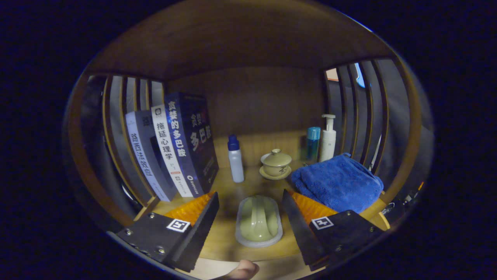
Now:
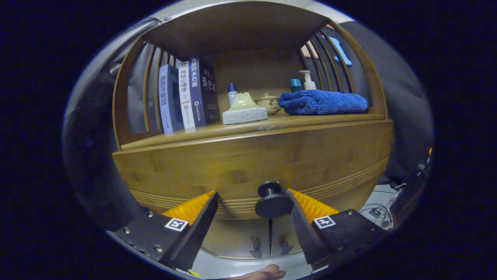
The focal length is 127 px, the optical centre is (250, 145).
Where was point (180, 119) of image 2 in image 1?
[173, 186]
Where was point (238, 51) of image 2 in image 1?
[240, 70]
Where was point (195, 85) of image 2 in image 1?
[183, 154]
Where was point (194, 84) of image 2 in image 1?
[181, 153]
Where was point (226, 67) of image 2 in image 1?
[223, 96]
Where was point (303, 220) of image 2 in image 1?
on the gripper
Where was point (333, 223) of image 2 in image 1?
on the gripper
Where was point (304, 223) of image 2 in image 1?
on the gripper
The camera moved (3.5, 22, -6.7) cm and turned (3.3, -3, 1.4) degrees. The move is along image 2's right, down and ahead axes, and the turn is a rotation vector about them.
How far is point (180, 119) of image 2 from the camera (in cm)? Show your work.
In image 1: (173, 186)
Lens distortion: too large to triangulate
Estimated depth ≈ 33.2 cm
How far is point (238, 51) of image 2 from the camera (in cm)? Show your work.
In image 1: (240, 70)
Lens distortion: too large to triangulate
Estimated depth ≈ 39.8 cm
